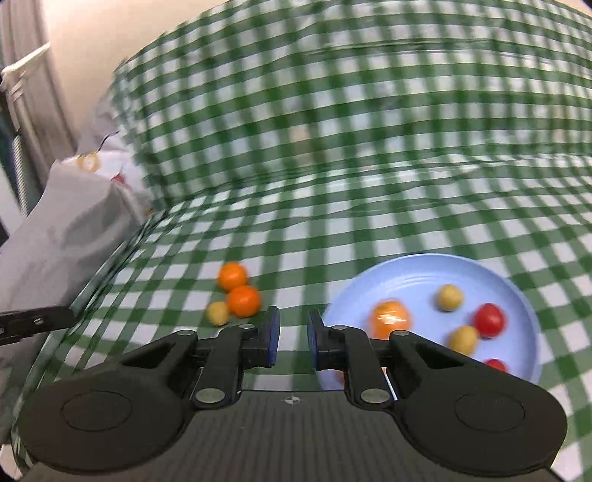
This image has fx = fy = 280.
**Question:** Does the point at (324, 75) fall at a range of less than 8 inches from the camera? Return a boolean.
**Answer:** False

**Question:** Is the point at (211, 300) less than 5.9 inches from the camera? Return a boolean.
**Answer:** False

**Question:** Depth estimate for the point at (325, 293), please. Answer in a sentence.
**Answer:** That's 12.0 inches.

